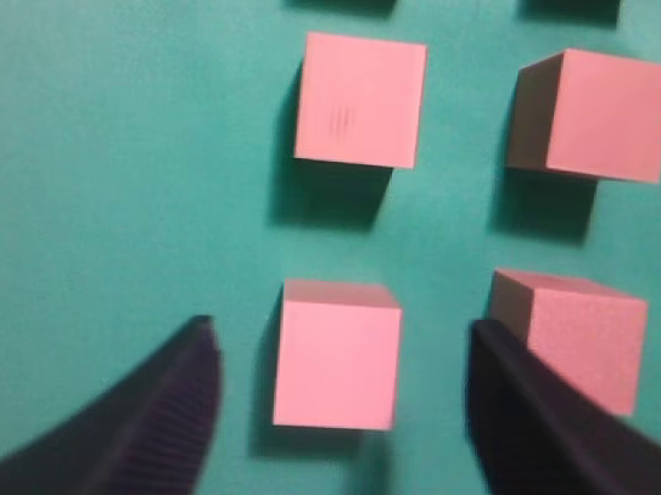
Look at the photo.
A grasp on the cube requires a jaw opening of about 3.0 cm.
